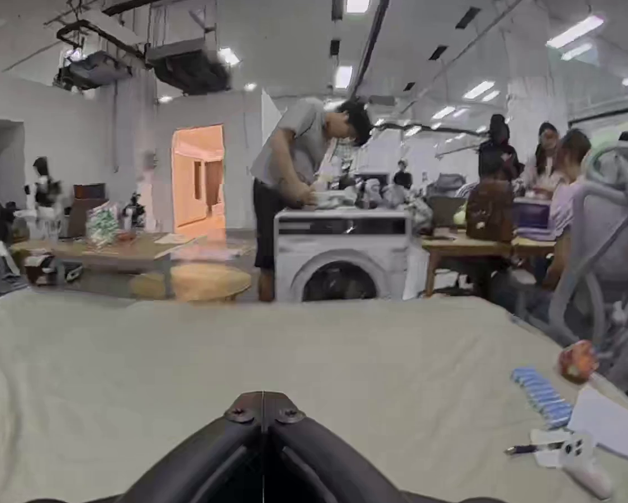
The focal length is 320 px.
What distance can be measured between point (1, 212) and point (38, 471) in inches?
188.57

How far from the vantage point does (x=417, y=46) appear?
23.402ft

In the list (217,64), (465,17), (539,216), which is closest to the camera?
(539,216)

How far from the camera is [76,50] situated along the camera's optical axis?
3605 millimetres

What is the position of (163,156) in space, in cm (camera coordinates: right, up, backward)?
(-303.4, 197.4, -582.3)

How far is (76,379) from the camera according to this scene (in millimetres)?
498

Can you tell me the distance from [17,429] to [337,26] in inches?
334.25

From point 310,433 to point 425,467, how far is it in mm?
420

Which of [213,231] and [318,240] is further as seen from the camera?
[213,231]

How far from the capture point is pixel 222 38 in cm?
620.1

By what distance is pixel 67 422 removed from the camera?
1.219ft

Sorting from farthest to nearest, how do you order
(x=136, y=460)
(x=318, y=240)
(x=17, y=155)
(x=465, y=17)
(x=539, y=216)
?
(x=465, y=17), (x=17, y=155), (x=539, y=216), (x=318, y=240), (x=136, y=460)

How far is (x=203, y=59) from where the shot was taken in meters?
4.474

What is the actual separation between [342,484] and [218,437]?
37mm

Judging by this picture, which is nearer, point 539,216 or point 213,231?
point 539,216

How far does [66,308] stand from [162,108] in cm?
616.3

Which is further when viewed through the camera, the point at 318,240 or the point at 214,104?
the point at 214,104

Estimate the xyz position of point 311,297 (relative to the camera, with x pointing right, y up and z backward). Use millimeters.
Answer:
(-9, -209, -1443)

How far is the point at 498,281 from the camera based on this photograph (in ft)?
4.708

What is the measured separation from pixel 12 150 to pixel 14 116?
1.831ft

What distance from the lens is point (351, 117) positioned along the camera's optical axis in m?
1.753

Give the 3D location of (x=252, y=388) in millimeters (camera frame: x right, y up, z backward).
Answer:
(-112, -265, -570)

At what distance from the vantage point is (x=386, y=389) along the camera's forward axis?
0.579m
